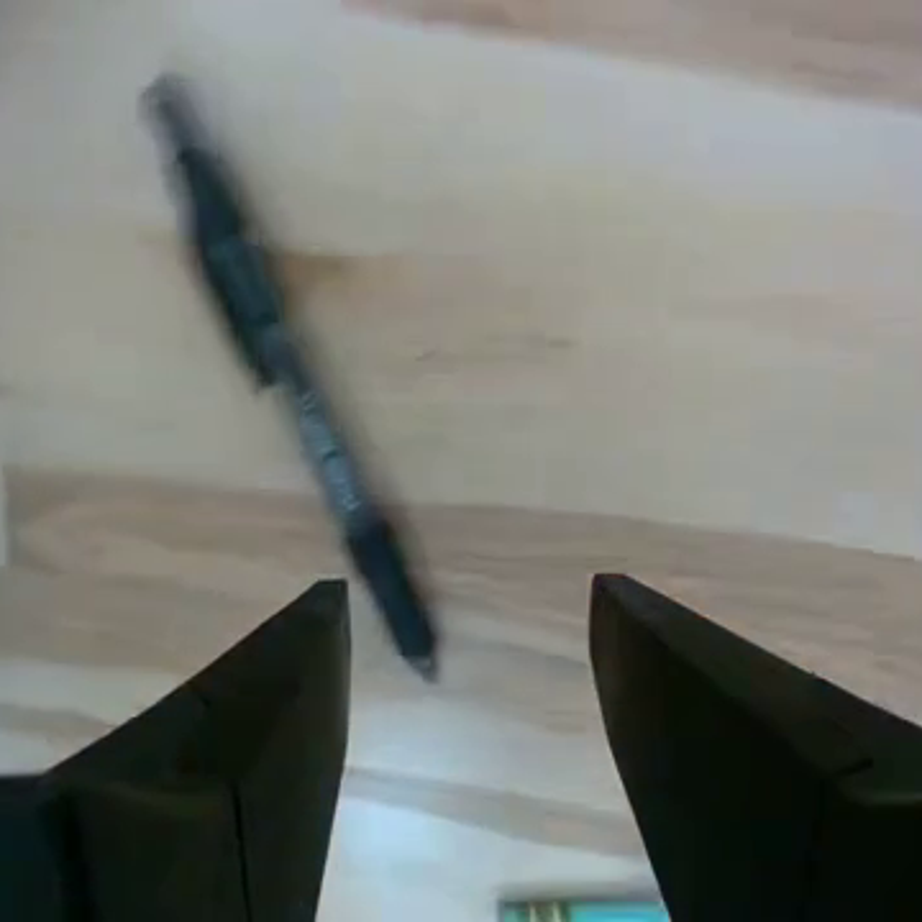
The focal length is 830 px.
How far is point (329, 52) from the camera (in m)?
0.153
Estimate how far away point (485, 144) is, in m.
0.158
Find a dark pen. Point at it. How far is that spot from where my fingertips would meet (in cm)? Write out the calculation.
Where the fingertips would meet: pixel (467, 615), depth ≈ 11.0 cm
Dark pen: pixel (288, 398), depth ≈ 18.4 cm
Ahead = object depth - fingertip depth = 18.4 - 11.0 = 7.4 cm
Right of the fingertips ≈ -3.3 cm
Down from the fingertips ≈ -3.5 cm
Total distance = √(ahead² + right² + down²) = √(7.4² + (-3.3)² + (-3.5)²) = 8.8 cm
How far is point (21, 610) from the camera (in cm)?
21.6
